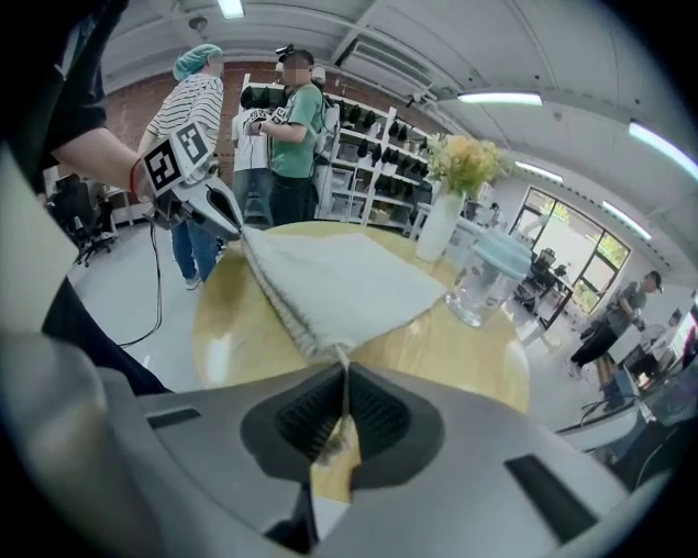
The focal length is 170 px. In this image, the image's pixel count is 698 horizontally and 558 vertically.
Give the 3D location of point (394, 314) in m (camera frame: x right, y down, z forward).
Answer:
(0.064, 0.050, 0.226)

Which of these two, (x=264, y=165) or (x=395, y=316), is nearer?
(x=395, y=316)

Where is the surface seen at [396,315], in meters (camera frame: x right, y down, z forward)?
(0.067, 0.052, 0.225)

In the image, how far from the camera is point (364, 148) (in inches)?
80.92

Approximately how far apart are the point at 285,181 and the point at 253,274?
107.3cm

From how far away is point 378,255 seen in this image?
13.65 inches

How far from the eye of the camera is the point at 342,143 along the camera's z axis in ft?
6.444

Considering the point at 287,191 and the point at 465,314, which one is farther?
the point at 287,191

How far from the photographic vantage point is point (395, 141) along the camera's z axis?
7.018 ft

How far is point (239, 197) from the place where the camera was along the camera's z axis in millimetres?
1514

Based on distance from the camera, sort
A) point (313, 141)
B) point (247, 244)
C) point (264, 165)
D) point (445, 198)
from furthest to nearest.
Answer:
point (264, 165)
point (313, 141)
point (445, 198)
point (247, 244)

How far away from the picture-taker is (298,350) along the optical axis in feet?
0.527

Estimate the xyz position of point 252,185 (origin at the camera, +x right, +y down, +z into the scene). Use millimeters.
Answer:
(-1082, -1055, 1569)

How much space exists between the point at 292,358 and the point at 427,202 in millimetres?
3307

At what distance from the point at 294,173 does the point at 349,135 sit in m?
1.644

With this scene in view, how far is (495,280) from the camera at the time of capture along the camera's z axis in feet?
0.611

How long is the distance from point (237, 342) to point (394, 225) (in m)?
3.322

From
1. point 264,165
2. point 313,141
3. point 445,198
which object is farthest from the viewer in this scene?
point 264,165

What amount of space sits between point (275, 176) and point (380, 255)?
1.152 metres

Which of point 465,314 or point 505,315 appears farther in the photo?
point 505,315

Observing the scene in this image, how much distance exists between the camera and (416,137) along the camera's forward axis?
2.215 meters

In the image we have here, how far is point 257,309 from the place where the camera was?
192 millimetres

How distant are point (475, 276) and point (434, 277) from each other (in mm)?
147
